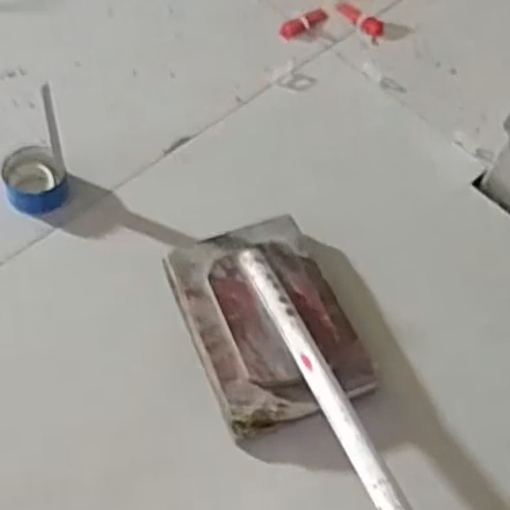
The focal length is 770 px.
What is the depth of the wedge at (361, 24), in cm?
113.4
